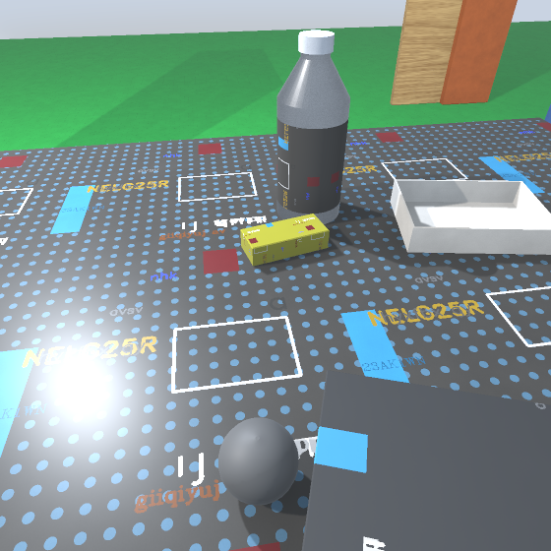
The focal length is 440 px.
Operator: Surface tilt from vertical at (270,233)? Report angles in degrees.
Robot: 90°.
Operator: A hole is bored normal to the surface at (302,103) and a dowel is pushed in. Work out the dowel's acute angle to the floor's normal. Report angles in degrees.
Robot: 60°.
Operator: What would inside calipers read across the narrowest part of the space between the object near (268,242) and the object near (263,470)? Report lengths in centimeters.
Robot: 17 centimetres.
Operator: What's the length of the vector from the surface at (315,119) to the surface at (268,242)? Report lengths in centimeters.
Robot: 11 centimetres.
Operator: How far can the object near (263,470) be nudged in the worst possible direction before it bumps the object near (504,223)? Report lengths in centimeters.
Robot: 23 centimetres.
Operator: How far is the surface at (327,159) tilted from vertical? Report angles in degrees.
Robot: 0°.
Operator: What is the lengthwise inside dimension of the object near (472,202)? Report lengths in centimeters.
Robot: 13 centimetres.
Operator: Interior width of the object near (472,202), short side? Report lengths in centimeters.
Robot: 9 centimetres.
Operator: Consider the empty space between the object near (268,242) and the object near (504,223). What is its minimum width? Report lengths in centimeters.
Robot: 7 centimetres.
